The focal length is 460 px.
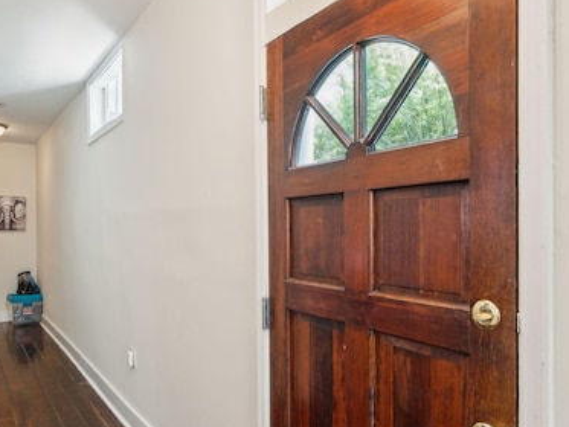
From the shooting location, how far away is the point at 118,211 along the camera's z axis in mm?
3321

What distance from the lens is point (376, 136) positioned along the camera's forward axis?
1.23m

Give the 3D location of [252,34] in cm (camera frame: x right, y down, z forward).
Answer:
(-13, -70, 179)

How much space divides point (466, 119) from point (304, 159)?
60 centimetres

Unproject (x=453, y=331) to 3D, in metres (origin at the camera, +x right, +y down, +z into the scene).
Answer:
(0.37, 0.26, 1.02)

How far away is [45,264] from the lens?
6.01 m

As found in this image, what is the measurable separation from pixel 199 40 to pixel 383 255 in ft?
5.04

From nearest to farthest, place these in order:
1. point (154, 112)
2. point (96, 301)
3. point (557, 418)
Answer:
point (557, 418), point (154, 112), point (96, 301)

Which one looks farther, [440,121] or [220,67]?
[220,67]

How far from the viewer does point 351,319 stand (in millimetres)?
1296

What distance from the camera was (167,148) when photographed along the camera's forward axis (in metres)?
2.52

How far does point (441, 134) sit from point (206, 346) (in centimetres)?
151

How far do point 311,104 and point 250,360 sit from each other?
101cm

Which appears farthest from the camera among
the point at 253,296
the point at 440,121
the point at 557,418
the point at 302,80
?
the point at 253,296

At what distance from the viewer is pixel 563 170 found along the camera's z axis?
86 centimetres

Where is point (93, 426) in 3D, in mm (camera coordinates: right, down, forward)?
(-1300, 1448, 3018)

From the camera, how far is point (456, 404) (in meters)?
1.02

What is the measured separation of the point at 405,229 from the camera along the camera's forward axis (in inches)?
45.3

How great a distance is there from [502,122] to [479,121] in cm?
5

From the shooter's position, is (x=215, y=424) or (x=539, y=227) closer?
(x=539, y=227)

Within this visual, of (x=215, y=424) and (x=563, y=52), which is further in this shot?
(x=215, y=424)

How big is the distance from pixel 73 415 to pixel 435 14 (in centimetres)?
340

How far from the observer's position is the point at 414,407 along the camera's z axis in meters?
1.12
